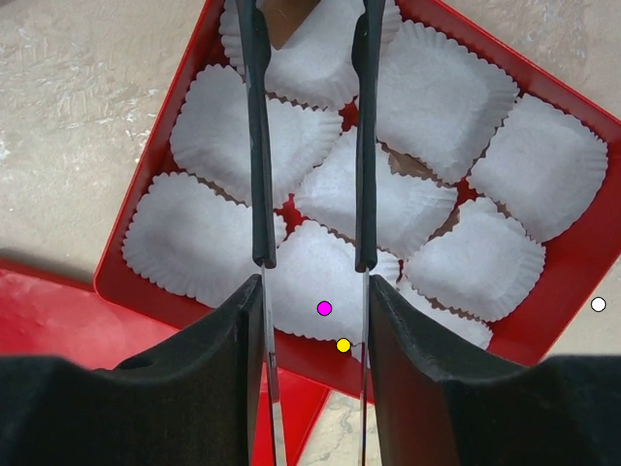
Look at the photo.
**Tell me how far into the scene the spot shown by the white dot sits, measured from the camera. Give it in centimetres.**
31.0

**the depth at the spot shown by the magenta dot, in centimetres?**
27.2

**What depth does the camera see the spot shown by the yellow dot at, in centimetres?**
27.8

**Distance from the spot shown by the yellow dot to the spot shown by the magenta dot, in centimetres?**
2.9

